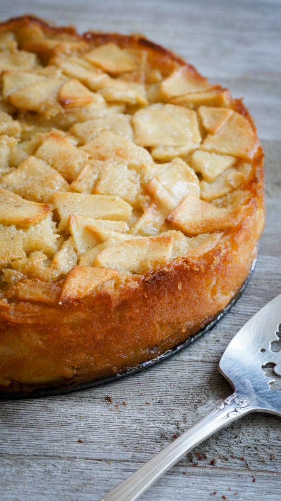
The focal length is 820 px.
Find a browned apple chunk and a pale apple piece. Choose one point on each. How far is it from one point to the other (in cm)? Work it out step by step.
Browned apple chunk: pixel (90, 207), depth: about 40.5 cm
Pale apple piece: pixel (137, 254), depth: about 38.5 cm
Offset in the image plane: about 3.3 cm
Depth offset = 40.5 - 38.5 = 2.0 cm
Total distance = sqrt(offset in the image plane^2 + depth offset^2) = sqrt(3.3^2 + 2.0^2) = 3.9 cm
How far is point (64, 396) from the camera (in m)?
0.385
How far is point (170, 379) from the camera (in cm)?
39.5
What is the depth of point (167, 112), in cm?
47.3
